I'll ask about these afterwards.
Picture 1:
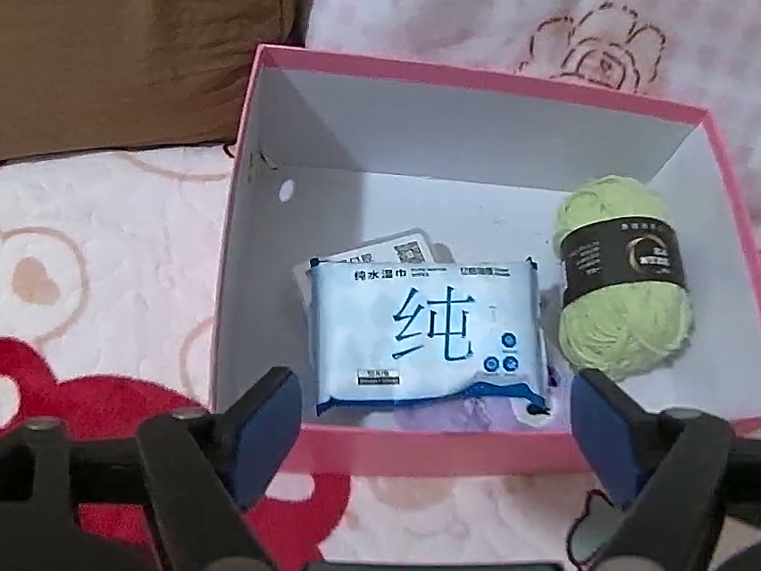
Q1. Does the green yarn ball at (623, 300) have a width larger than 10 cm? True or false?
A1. false

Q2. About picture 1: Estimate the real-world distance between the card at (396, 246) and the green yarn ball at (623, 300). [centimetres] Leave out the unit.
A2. 13.4

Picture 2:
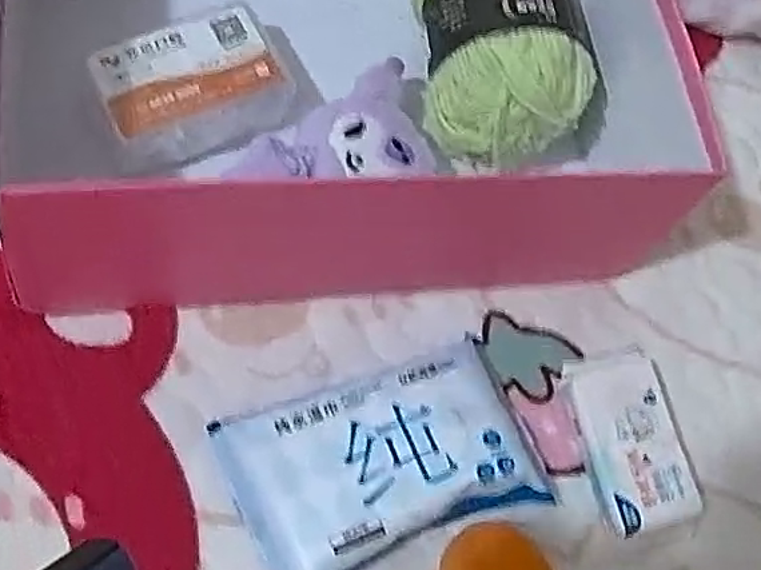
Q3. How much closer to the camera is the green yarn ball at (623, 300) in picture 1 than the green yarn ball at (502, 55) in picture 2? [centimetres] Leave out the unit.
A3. 7.2

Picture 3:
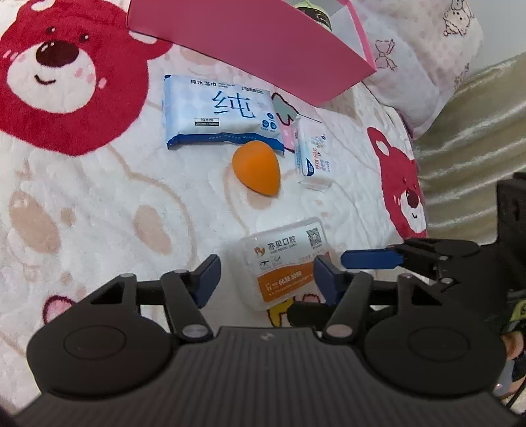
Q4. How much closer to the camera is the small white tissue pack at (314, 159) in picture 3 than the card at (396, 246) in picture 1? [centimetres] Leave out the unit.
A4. 12.1

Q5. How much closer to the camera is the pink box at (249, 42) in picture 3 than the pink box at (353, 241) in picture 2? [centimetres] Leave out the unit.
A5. 16.2

